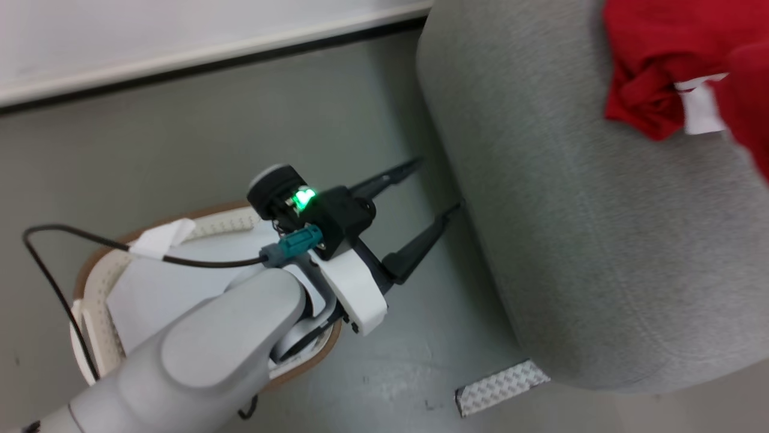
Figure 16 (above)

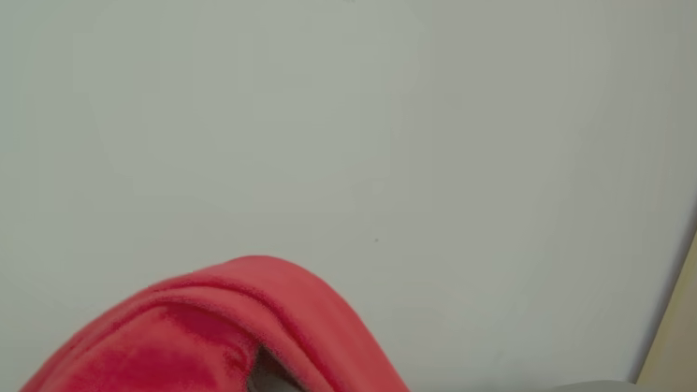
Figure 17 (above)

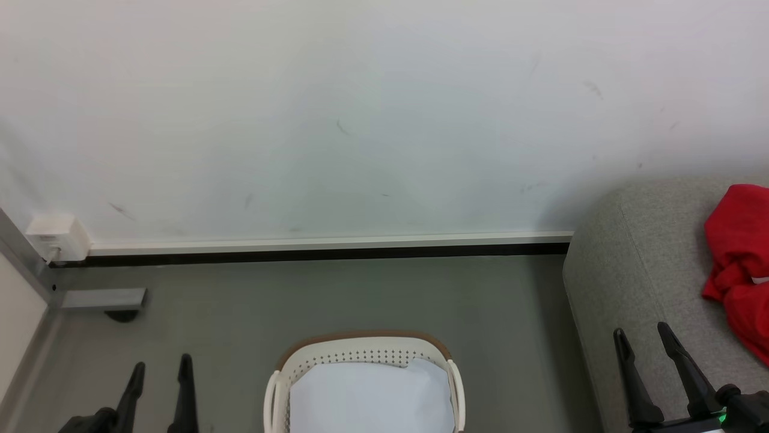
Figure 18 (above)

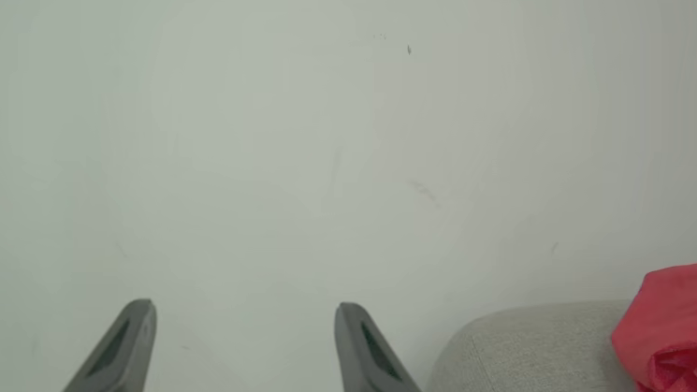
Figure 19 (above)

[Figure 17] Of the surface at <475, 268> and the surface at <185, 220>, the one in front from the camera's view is the surface at <185, 220>.
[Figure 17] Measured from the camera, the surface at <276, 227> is 56.8 cm away.
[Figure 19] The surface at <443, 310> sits 65.6 cm from the camera.
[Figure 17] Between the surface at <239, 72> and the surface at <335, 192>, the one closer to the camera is the surface at <239, 72>.
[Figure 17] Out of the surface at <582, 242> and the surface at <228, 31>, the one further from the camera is the surface at <582, 242>.
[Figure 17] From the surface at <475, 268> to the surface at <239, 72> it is 46.5 cm.
